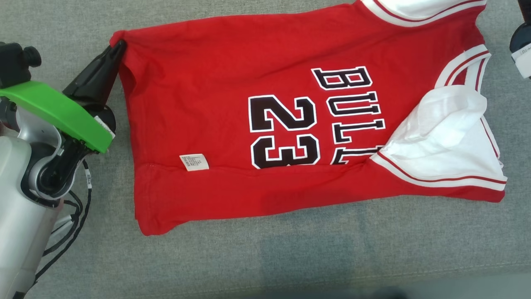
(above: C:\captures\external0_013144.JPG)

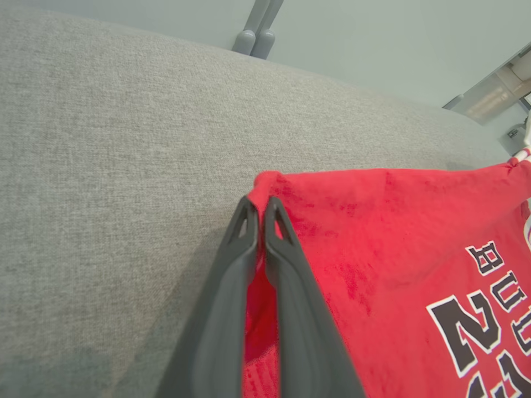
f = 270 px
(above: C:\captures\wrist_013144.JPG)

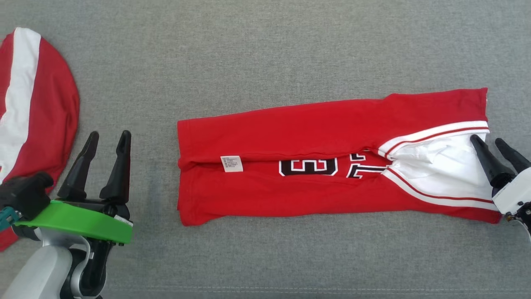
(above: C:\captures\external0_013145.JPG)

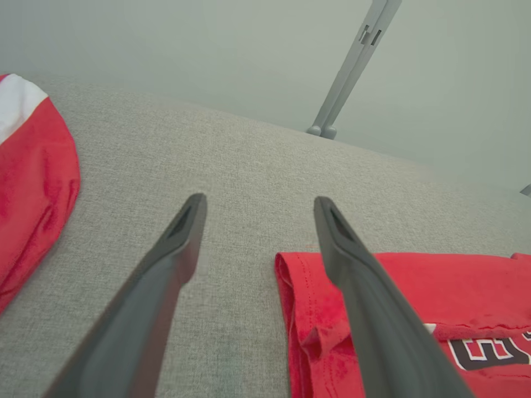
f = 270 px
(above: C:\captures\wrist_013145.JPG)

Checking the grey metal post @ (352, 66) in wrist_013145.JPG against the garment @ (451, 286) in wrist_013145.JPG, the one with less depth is the garment.
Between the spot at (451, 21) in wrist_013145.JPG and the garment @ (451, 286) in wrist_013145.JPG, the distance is 25.5 in.
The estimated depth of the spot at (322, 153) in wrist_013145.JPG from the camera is 14.7 in.
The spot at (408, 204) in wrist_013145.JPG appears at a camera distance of 13.5 in.
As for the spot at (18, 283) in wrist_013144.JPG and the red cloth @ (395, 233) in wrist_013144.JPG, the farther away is the red cloth @ (395, 233) in wrist_013144.JPG.
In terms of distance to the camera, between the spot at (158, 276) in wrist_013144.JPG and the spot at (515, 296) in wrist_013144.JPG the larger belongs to the spot at (515, 296) in wrist_013144.JPG.
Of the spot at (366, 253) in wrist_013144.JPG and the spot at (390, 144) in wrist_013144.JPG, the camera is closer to the spot at (366, 253) in wrist_013144.JPG.
